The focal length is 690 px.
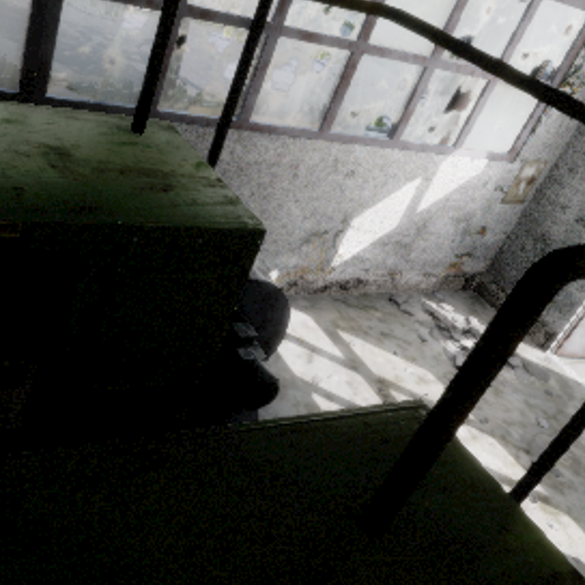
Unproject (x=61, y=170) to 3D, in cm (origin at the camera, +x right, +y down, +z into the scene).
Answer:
(-179, -93, 507)

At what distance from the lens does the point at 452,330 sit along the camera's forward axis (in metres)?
12.1

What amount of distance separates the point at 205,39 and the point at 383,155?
51.2ft

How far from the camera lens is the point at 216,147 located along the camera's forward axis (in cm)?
681

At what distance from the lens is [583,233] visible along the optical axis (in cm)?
1212

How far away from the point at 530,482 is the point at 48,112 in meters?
5.15

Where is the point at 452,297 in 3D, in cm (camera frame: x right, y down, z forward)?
(280, 11, 1317)

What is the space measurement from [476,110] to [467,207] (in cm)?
184

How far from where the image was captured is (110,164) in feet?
18.0

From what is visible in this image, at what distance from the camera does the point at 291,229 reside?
10103 mm

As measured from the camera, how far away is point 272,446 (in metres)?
3.49

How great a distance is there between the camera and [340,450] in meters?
3.67

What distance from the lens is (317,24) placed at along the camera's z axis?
3355 cm

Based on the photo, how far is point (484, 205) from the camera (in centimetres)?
1224

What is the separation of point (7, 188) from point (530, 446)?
8061 mm

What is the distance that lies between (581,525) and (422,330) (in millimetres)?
3758

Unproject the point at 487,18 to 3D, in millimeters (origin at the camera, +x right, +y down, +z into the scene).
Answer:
(3200, -4680, 12499)
